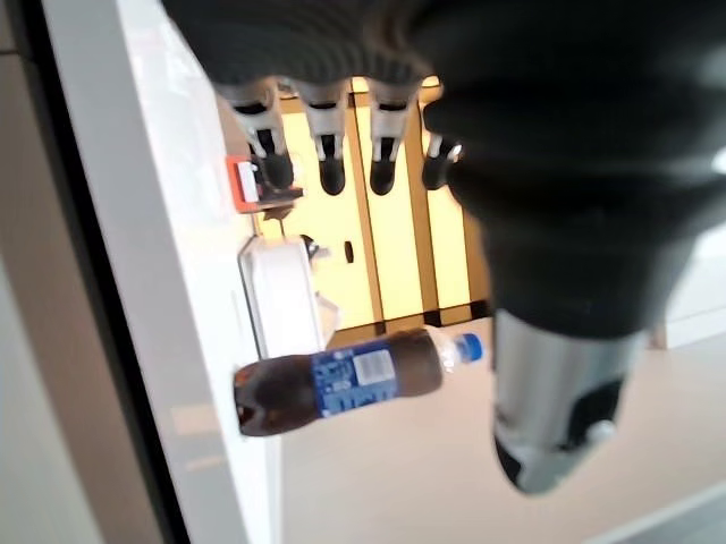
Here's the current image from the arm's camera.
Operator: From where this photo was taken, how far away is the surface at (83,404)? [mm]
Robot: About 263 mm
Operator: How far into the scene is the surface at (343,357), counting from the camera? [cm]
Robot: About 33.1 cm
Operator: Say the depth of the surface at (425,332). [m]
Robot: About 0.351 m
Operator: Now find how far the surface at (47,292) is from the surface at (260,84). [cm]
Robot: About 24.2 cm
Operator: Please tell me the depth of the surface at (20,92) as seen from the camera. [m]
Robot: About 0.207 m
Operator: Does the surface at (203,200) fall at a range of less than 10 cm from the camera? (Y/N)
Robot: N
